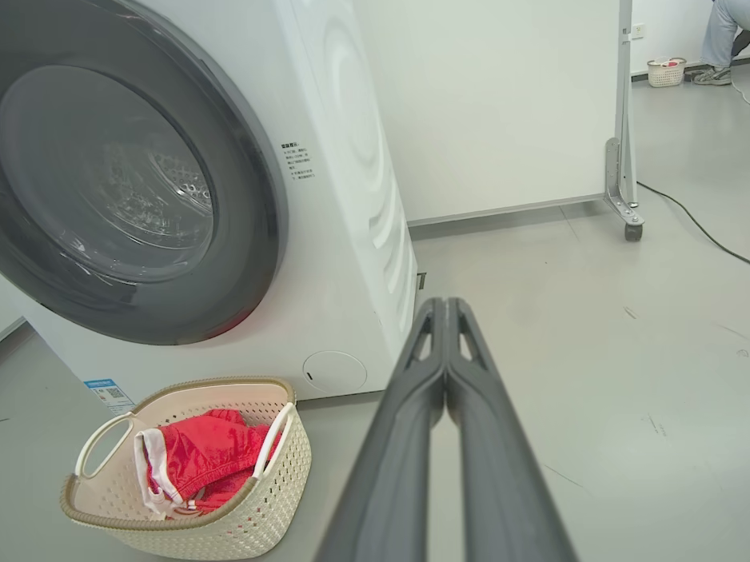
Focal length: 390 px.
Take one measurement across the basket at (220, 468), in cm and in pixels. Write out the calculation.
Real size ≈ 30.4 cm
Edges: (74, 468), (309, 468)
Size in pixels = 309 - 74 = 235 px
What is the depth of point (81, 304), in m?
0.57
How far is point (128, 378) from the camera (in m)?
0.67
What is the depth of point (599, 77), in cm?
92.9
